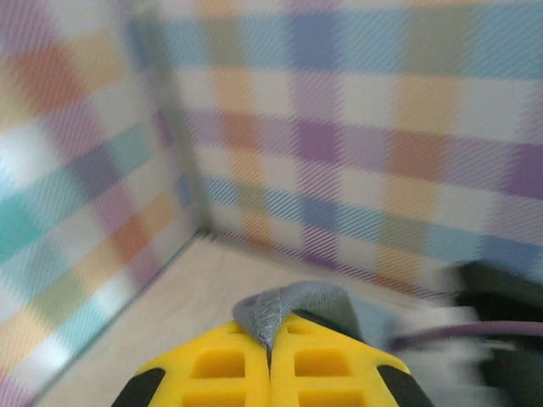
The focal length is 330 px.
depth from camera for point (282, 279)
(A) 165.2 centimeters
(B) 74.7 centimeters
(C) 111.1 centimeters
B
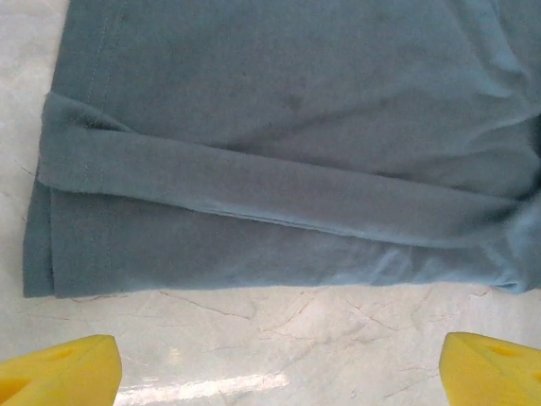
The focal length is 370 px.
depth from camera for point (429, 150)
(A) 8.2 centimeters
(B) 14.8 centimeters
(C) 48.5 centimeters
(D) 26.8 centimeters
D
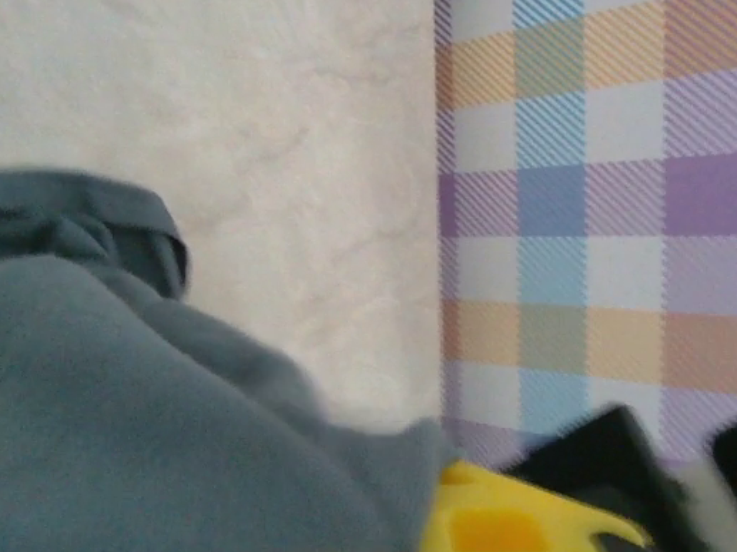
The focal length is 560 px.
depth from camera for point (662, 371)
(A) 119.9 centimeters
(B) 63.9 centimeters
B
